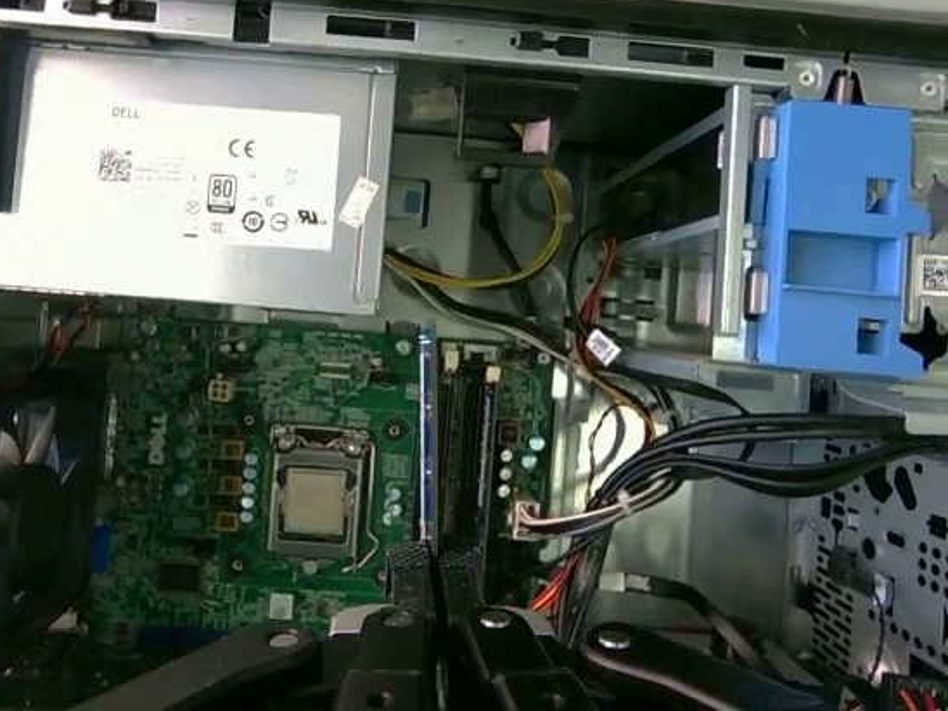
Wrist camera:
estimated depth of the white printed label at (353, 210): 214 millimetres
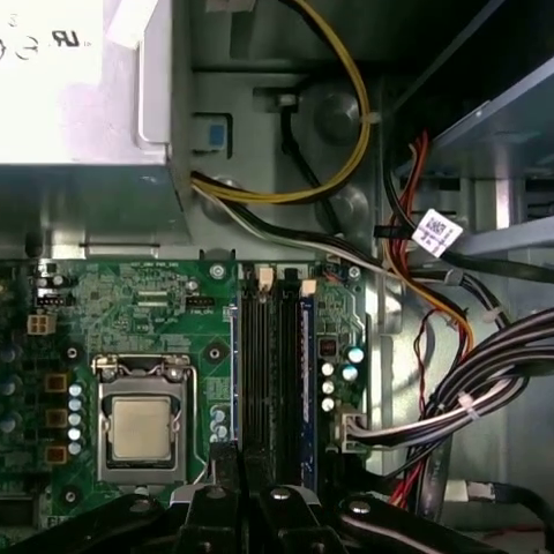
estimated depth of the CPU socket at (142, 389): 234 millimetres
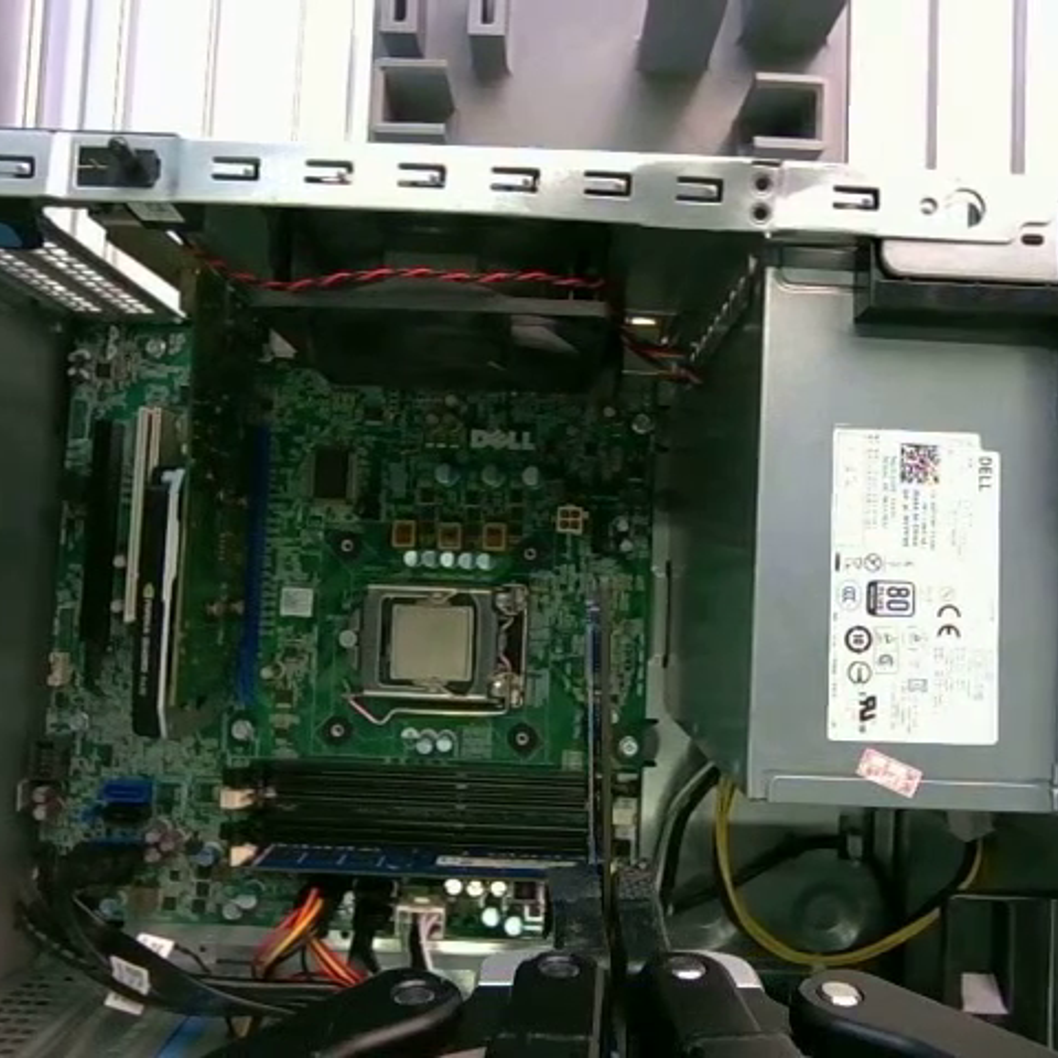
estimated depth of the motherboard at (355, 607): 356 millimetres
